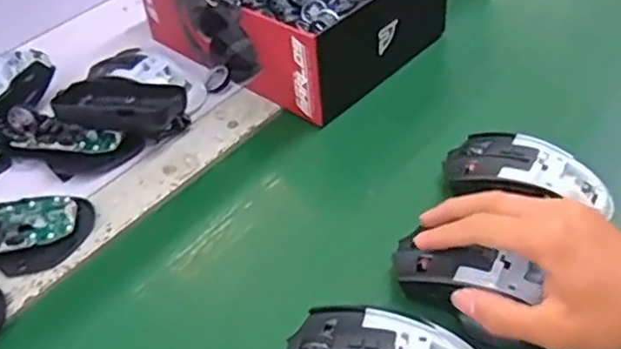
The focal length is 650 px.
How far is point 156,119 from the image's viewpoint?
1.721 ft

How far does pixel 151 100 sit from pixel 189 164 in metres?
0.068

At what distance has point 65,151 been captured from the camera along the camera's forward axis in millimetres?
536

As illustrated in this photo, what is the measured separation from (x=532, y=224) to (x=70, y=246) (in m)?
0.322

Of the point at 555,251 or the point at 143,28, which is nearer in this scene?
the point at 555,251

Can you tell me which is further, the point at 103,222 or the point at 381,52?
the point at 381,52

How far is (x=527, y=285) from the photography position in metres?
0.391

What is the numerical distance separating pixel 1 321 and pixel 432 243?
0.947 ft

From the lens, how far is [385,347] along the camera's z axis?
0.359 m

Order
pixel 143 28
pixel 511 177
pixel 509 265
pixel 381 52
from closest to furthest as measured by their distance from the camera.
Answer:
pixel 509 265
pixel 511 177
pixel 381 52
pixel 143 28

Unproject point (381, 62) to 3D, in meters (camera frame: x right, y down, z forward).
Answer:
(0.063, -0.100, 0.576)

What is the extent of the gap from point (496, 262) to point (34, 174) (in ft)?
1.220

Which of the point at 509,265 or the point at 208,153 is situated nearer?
the point at 509,265

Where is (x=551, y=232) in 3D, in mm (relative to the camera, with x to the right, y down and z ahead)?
(129, 31, 351)

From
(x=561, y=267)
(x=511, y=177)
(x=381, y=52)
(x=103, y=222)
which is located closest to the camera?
(x=561, y=267)

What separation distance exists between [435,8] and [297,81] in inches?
6.19

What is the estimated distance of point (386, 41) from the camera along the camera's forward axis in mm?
567

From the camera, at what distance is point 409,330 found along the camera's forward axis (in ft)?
1.218

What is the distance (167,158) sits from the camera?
1.773 feet

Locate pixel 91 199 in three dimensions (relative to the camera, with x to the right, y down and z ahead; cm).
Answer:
(-17.2, 2.0, 51.2)

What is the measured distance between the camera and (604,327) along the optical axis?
345mm

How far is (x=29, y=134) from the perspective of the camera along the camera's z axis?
541 millimetres

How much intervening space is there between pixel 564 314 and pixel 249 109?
33.0cm
